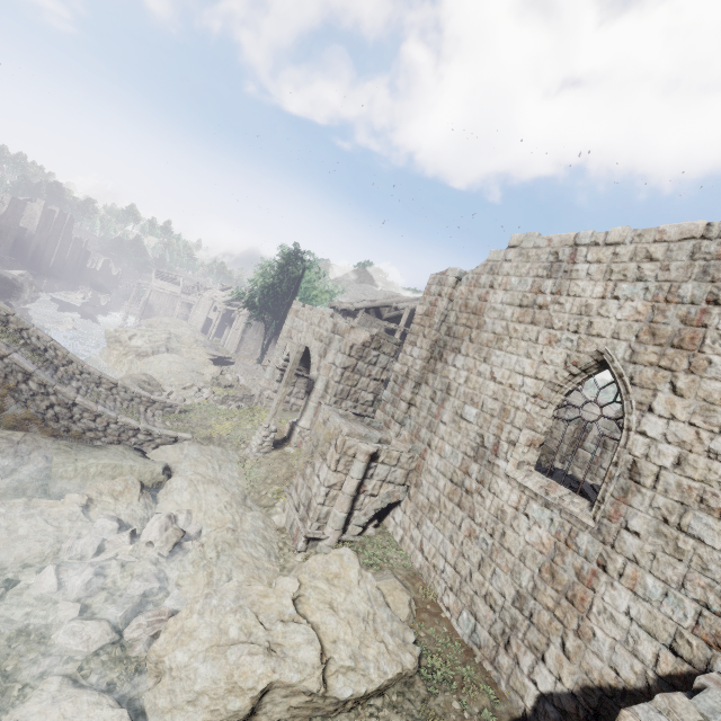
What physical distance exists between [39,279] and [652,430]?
86954 millimetres

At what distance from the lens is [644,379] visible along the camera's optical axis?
670 centimetres

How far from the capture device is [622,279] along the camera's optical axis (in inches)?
299

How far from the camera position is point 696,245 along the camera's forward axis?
21.8 feet

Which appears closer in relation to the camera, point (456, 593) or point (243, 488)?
point (456, 593)

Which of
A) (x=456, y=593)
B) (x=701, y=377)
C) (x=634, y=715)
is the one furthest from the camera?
(x=456, y=593)

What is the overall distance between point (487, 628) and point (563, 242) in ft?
29.7

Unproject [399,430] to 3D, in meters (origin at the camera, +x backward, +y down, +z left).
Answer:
(-11.77, 2.30, -1.27)

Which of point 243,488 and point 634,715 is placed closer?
point 634,715

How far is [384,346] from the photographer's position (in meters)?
16.3

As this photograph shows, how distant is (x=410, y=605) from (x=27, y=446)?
39.3 feet

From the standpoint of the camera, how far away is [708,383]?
19.5ft

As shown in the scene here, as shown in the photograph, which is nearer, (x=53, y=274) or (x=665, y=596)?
(x=665, y=596)

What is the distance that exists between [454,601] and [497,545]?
175 cm

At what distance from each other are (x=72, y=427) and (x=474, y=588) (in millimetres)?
13395

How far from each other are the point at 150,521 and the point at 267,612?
211 inches

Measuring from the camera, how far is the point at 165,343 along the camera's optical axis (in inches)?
1164

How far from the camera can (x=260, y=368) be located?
3127cm

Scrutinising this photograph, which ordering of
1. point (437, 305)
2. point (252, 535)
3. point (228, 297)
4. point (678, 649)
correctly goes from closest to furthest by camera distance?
point (678, 649) → point (252, 535) → point (437, 305) → point (228, 297)

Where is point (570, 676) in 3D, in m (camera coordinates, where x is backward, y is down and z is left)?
(-6.25, 5.48, -3.64)

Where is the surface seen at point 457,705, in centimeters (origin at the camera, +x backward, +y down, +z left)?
(-666, 638, -180)

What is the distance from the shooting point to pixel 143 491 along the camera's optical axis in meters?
10.8

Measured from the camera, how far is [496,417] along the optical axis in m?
9.15
